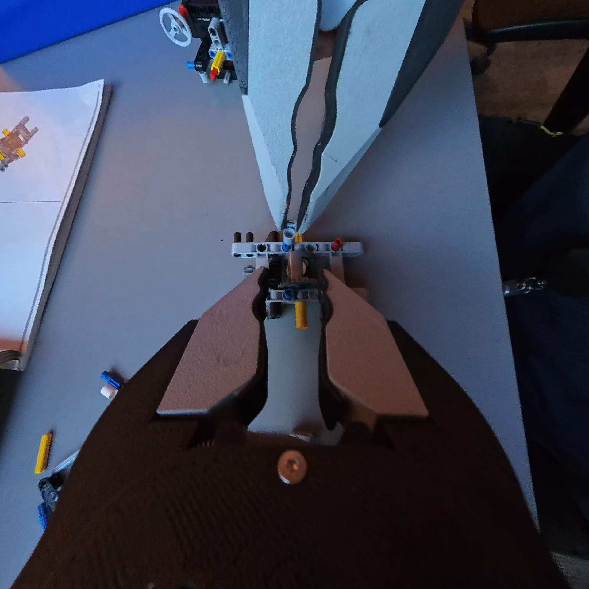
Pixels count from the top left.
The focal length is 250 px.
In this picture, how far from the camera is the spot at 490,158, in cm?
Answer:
approx. 27.6 cm
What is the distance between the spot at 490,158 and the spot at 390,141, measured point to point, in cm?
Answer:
approx. 16.9 cm
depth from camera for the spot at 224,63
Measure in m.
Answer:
approx. 0.224 m
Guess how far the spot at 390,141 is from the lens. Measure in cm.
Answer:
approx. 19.4 cm
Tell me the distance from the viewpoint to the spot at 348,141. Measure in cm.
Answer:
approx. 11.4 cm
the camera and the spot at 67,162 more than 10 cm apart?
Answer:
yes
